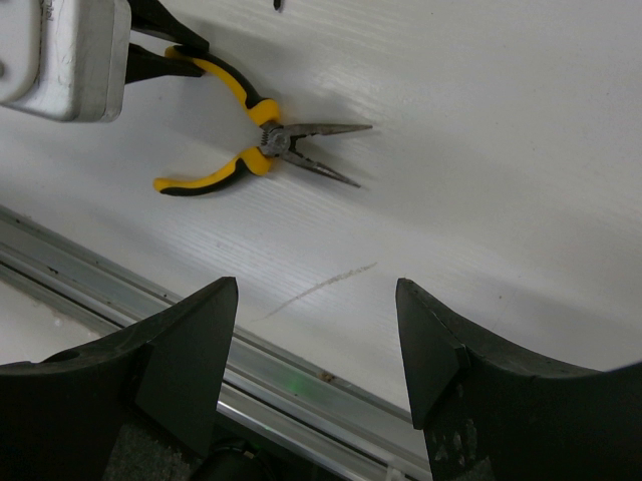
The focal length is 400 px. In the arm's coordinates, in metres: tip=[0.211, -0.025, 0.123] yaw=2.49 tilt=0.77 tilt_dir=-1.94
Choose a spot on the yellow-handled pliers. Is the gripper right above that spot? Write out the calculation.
Yellow-handled pliers: pixel (279, 139)
Spot straight below the gripper: (366, 243)
Error right in the image ~ -0.053 m
Error up in the image ~ 0.066 m
Image right, in the arm's axes = (cos(yaw), sin(yaw)) = (cos(2.49), sin(2.49)) = (-0.795, 0.606)
Image up, in the arm's axes = (-sin(yaw), cos(yaw)) = (-0.606, -0.795)
Move = error right * image right + error up * image up = -0.053 * (-0.795, 0.606) + 0.066 * (-0.606, -0.795) = (0.002, -0.085) m
Goal = tip + move = (0.211, -0.025) + (0.002, -0.085) = (0.213, -0.110) m
Distance to move = sqrt(0.002**2 + (-0.085)**2) = 0.085 m
Lined up (within 0.02 m)? 0.085 >= 0.02, so no
